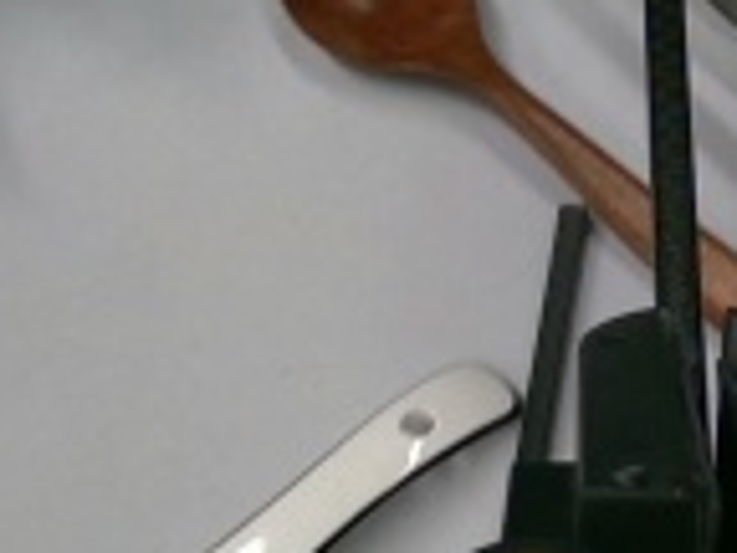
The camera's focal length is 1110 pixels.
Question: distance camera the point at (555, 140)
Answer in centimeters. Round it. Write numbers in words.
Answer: twenty-four centimetres

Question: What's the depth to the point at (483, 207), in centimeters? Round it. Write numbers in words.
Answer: twenty-four centimetres

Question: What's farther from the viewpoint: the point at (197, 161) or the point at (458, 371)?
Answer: the point at (197, 161)

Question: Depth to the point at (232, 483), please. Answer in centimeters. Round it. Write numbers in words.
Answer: twenty-two centimetres

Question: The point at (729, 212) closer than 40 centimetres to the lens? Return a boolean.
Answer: true

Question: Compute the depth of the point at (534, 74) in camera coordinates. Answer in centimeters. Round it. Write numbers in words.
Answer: twenty-six centimetres

